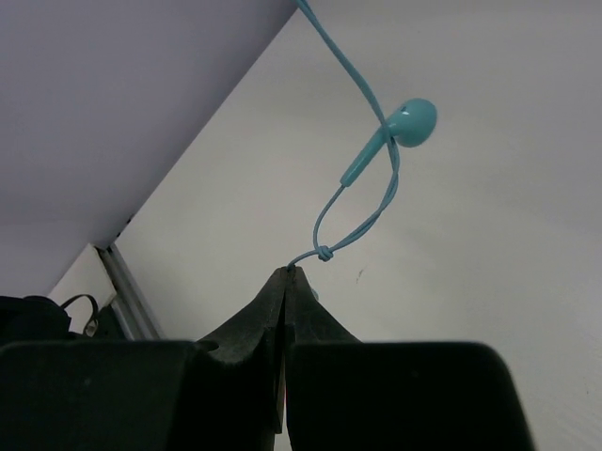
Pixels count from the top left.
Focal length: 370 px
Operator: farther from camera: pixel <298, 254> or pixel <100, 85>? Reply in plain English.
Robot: Pixel <100, 85> is further away.
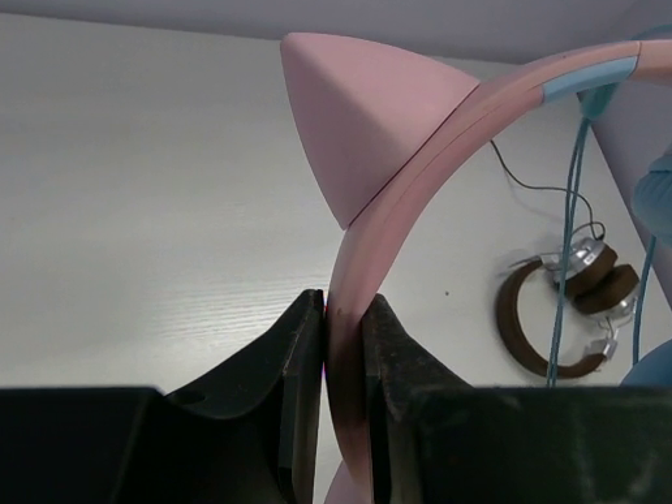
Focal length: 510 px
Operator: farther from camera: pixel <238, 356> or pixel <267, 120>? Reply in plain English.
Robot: Pixel <267, 120> is further away.
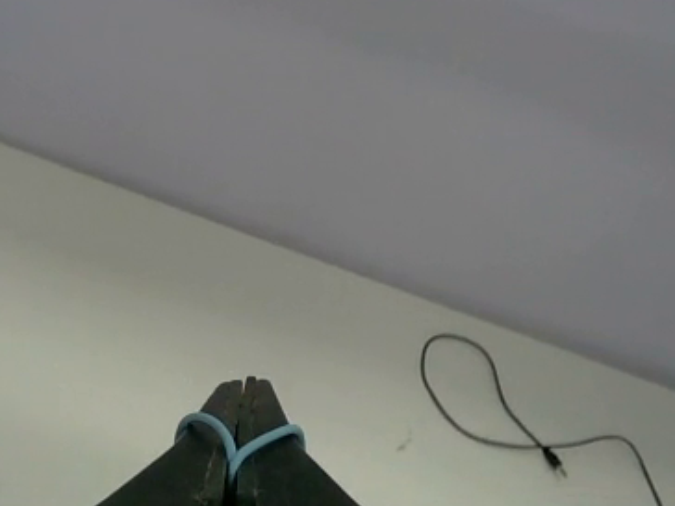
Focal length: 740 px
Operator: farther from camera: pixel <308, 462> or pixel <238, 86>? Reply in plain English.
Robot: Pixel <238, 86> is further away.
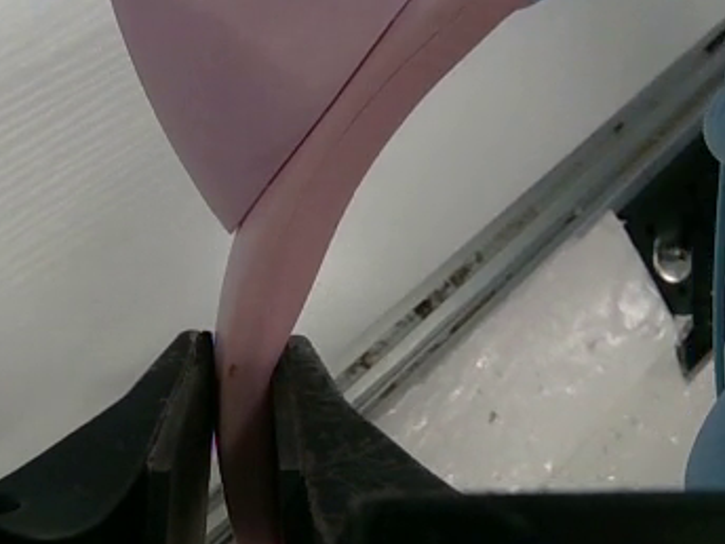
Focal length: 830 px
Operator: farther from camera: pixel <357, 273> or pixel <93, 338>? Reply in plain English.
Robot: Pixel <357, 273> is further away.
